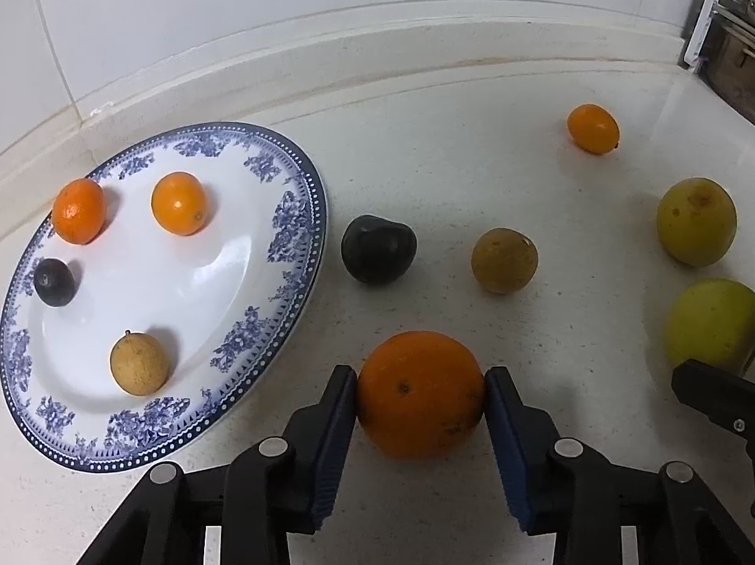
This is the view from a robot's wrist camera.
Input: please estimate depth for the yellow-green fruit at <697, 221>
Reply in plain English.
Output: 15.4cm or so.
Input: please estimate depth for the brown fruit at <504, 261>
Reply in plain English.
Output: 15.0cm or so.
Input: please estimate depth for the dark plum
Reply in plain English.
Output: 15.1cm or so.
Input: please estimate depth for the big orange
Reply in plain English.
Output: 10.1cm or so.
Input: please estimate depth for the blue-patterned white plate
Reply in plain English.
Output: 13.6cm or so.
